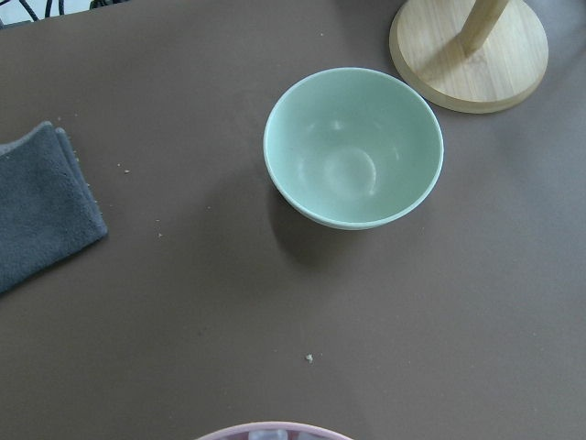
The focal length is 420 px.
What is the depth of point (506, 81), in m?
0.385
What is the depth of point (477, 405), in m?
0.310
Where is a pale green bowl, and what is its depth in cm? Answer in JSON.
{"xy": [352, 147], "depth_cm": 36.3}
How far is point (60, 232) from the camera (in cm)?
34.0
